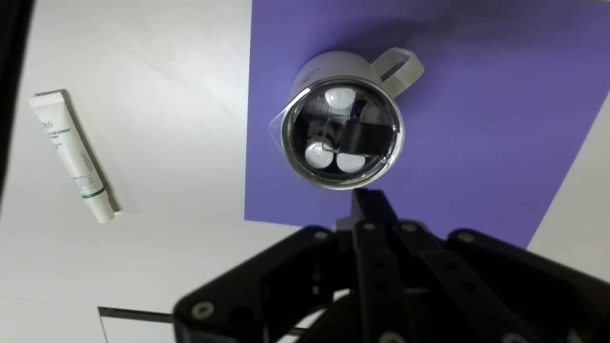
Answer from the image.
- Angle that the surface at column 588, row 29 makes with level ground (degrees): 1°
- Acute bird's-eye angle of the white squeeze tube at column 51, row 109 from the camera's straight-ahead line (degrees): 21°
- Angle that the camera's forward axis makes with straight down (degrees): 28°
